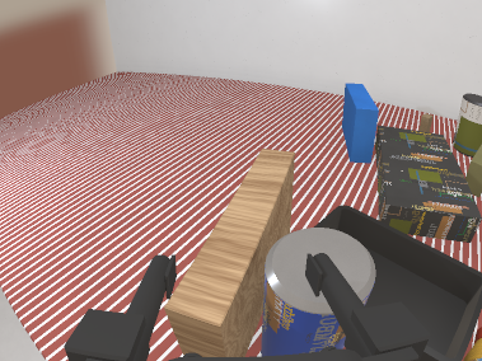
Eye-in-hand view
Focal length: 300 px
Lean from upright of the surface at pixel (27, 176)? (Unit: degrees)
90

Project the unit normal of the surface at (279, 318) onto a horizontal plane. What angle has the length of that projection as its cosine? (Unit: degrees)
0

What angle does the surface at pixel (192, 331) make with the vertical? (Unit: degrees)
0

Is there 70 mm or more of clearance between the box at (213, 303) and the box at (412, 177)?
Yes.

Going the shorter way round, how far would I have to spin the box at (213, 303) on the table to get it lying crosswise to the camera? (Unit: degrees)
71

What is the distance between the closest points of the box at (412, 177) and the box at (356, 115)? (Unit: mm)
10

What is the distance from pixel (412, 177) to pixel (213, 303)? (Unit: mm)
336

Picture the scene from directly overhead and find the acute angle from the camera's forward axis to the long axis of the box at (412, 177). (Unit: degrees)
22

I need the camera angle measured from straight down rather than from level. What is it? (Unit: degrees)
57

